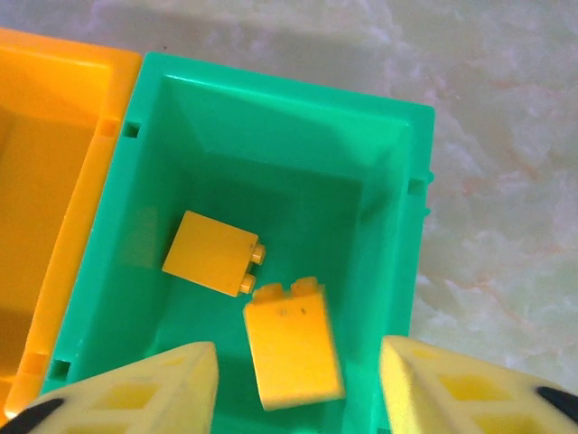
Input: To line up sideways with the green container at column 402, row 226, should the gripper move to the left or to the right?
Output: right
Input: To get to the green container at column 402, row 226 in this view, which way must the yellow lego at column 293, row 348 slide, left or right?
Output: right
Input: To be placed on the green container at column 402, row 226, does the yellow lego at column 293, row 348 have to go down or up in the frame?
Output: up
